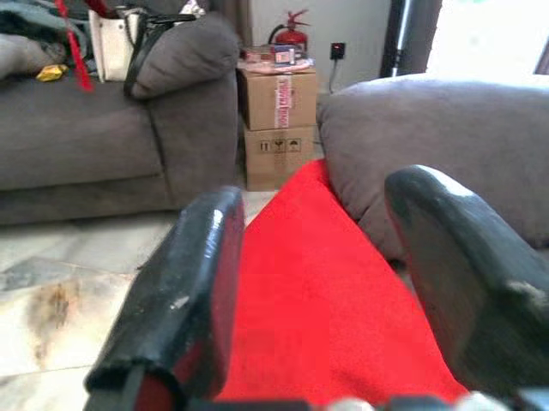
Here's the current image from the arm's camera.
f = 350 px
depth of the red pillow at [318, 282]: 31.7 cm
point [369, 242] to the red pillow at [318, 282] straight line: 7.6 cm
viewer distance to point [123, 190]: 96.1 cm
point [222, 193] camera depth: 8.3 cm
